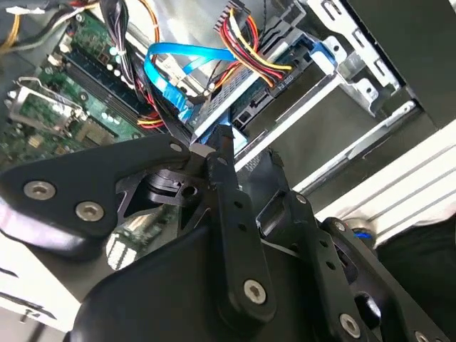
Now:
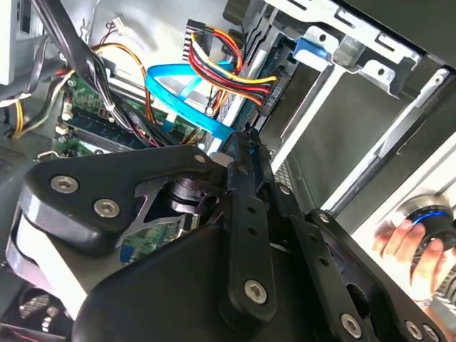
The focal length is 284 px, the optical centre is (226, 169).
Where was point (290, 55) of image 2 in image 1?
[306, 54]
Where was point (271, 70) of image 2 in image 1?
[284, 63]
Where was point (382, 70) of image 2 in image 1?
[370, 89]
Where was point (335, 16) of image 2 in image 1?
[353, 33]
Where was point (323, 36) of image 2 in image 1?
[337, 47]
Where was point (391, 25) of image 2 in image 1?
[389, 54]
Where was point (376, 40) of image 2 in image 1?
[374, 63]
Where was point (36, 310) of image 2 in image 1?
out of view
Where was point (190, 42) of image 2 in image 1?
[227, 15]
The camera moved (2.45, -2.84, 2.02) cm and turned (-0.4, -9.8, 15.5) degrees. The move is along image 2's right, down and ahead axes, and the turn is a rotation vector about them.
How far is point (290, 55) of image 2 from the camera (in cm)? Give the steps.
Same point in image 1: (306, 54)
Lens distortion: small
With the camera's turn undone = (306, 54) rotated by (0.4, 9.8, -15.5) degrees = (324, 20)
Parallax in y = 20 − 55 = -35 px
Pixels from centre = 20 − 169 = -149 px
Depth = (focal length × move down − pixels from centre × move ahead) / parallax = (284 × (-2.84) − (-149) × 2.02) / (-35) = (-806.56 − (-300.98)) / (-35) = -505.58 / (-35) = 14.4 cm
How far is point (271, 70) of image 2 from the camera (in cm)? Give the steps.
Same point in image 1: (284, 63)
Lens distortion: small
With the camera's turn undone = (284, 63) rotated by (0.4, 9.8, -15.5) degrees = (304, 37)
Parallax in x = 304 − 271 = 33 px
Pixels from centre = 304 − 226 = 78 px
Depth = (focal length × move right − pixels from centre × move ahead) / parallax = (284 × 2.45 − 78 × 2.02) / 33 = (695.8 − 157.56) / 33 = 538.24 / 33 = 16.3 cm
